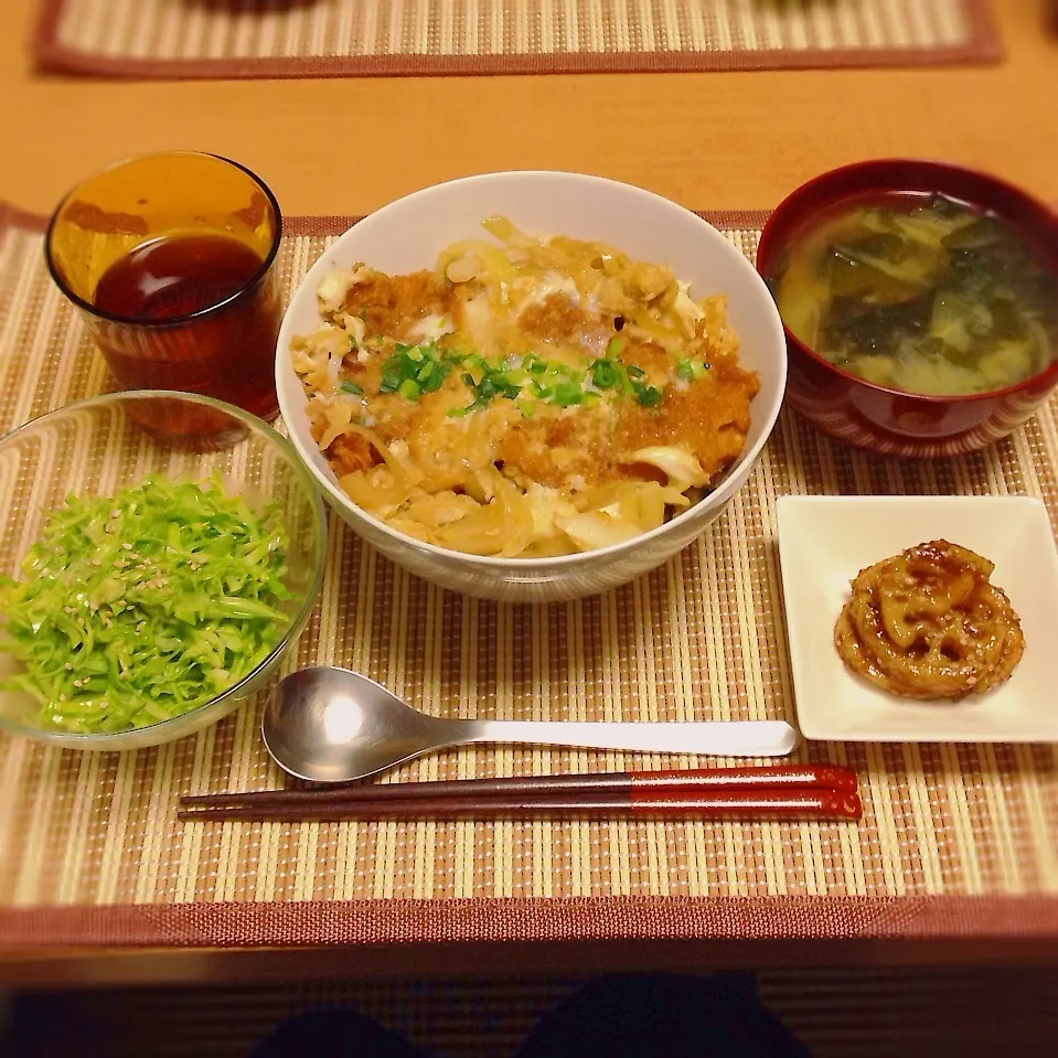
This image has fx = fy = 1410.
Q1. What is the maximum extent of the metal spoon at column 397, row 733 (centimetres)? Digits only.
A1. 17.6

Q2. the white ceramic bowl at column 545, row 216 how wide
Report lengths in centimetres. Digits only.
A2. 16.6

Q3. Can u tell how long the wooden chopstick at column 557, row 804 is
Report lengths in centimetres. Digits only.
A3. 22.0

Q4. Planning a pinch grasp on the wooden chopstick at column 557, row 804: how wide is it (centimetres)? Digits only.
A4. 0.7

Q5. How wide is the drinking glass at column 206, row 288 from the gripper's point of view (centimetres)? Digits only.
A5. 8.2

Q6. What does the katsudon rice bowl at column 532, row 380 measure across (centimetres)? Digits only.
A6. 17.3

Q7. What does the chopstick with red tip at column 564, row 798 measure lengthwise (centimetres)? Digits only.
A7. 21.7

